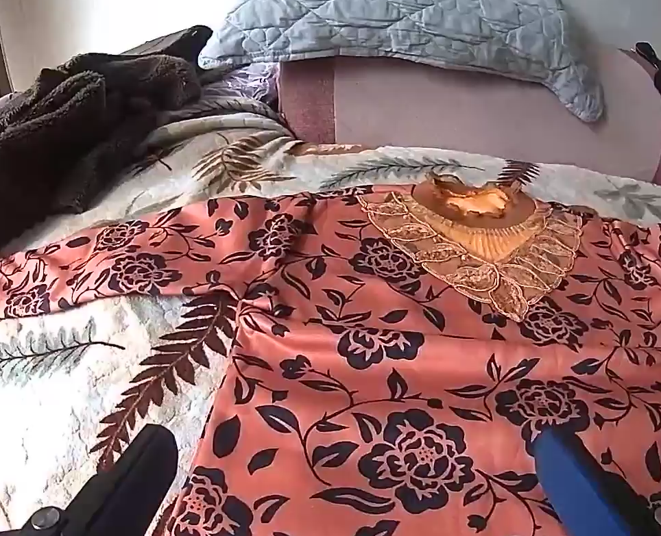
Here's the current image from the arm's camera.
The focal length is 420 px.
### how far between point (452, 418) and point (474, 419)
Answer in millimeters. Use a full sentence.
Point (452, 418) and point (474, 419) are 16 millimetres apart.

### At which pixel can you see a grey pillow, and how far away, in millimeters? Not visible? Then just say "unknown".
(396, 7), 510 millimetres

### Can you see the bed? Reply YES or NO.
YES

